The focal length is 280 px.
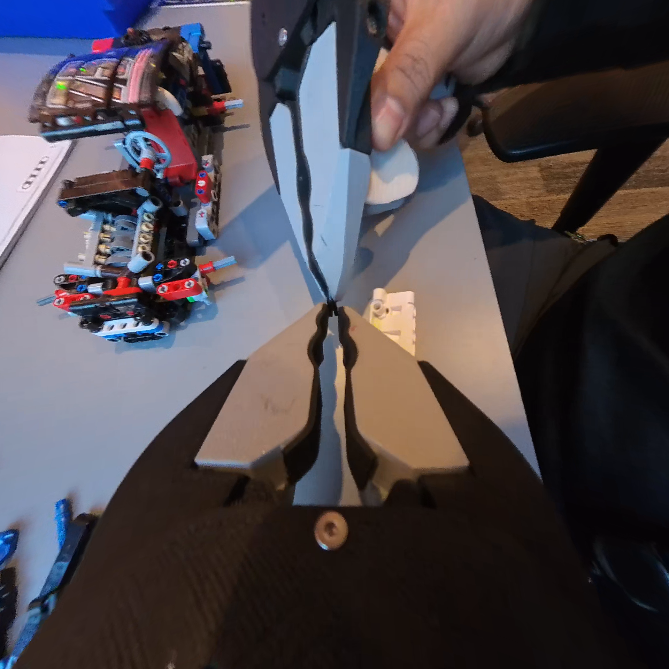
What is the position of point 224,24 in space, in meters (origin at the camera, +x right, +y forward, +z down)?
(-0.120, 0.307, -0.339)

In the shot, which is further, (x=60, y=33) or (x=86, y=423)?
(x=60, y=33)

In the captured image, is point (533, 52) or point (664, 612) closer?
point (664, 612)

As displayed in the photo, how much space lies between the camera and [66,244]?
0.22 m

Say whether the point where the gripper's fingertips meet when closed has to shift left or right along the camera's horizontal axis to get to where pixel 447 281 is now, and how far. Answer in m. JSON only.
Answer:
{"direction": "right", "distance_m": 0.073}

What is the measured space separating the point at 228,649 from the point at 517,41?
0.25 m

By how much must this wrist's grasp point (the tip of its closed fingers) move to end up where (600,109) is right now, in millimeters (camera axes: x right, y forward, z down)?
(227, 87, -177)

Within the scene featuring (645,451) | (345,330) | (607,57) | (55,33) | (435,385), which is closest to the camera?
(435,385)

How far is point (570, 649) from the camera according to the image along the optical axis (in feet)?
0.12

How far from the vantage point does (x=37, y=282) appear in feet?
0.68

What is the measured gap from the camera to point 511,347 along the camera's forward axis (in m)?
0.25

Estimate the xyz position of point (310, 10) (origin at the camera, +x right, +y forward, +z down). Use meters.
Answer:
(-0.009, 0.106, -0.123)

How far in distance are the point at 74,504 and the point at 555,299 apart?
384 mm

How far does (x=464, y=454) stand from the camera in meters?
0.07

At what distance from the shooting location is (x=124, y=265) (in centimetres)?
17.2

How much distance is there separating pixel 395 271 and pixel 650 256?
0.497ft

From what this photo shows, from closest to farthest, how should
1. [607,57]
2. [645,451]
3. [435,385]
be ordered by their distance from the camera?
[435,385] < [645,451] < [607,57]

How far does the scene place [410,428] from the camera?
7.3 centimetres

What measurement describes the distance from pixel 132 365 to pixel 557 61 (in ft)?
1.02

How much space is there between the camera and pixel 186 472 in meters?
0.06

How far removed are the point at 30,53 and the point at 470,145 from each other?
50.07 inches

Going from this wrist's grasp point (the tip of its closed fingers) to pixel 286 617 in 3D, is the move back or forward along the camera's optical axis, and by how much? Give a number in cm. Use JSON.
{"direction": "back", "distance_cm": 11.2}

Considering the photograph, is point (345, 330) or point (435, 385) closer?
point (435, 385)

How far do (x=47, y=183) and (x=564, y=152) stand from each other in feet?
1.49

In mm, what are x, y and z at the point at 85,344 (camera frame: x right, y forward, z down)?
(-166, 187, 7)

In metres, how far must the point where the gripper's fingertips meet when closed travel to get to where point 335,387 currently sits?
0.05

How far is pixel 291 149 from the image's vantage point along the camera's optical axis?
138 mm
